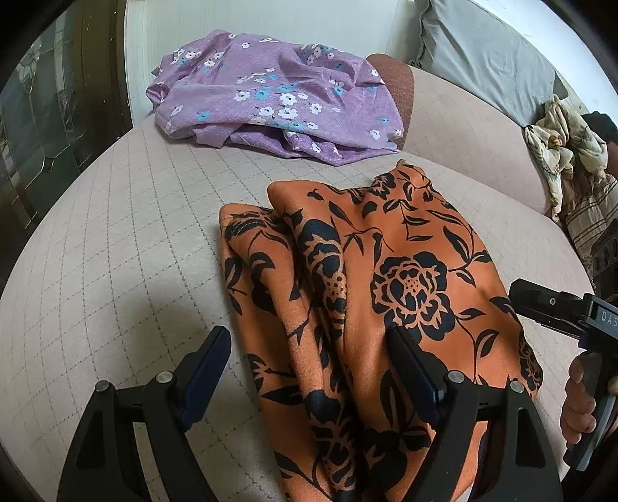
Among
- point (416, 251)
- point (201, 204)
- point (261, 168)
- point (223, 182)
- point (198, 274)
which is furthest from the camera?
point (261, 168)

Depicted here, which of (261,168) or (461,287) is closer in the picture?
(461,287)

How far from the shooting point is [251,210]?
17.6cm

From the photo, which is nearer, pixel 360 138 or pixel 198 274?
pixel 198 274

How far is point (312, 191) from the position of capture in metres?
0.16

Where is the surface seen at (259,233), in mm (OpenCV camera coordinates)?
(-30, -20, 144)

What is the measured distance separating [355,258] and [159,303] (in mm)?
149

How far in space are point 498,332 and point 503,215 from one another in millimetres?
398

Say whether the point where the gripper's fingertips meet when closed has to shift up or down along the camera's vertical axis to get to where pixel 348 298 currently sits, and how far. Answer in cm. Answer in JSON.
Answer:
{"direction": "up", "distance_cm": 1.9}

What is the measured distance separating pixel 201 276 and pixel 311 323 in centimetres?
11.4

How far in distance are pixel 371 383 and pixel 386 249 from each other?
9.7 cm

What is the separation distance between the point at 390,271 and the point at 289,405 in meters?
0.10

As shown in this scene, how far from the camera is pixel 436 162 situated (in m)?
0.47

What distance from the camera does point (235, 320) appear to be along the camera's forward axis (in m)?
0.16

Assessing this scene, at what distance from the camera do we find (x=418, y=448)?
0.07 metres

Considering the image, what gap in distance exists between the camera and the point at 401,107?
40.5 centimetres

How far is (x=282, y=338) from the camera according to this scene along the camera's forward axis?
0.13 meters

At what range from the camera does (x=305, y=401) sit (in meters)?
0.10

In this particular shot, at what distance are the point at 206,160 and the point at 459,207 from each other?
405 millimetres

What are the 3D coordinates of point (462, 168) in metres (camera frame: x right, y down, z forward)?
(0.388, -0.242, 0.467)

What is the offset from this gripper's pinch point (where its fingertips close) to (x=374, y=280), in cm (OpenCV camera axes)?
(3.9, -2.6, 0.3)

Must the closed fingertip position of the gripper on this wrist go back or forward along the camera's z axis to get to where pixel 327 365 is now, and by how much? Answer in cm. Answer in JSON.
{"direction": "back", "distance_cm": 2.1}

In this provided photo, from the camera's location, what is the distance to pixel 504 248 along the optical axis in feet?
0.96

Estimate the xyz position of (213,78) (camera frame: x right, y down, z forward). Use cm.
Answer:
(-19.5, -38.6, 34.7)

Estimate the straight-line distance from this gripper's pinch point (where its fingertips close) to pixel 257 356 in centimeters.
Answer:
3.5

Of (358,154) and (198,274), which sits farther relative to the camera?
(358,154)

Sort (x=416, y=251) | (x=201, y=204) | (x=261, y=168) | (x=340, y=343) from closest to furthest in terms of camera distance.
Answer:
(x=340, y=343)
(x=416, y=251)
(x=201, y=204)
(x=261, y=168)
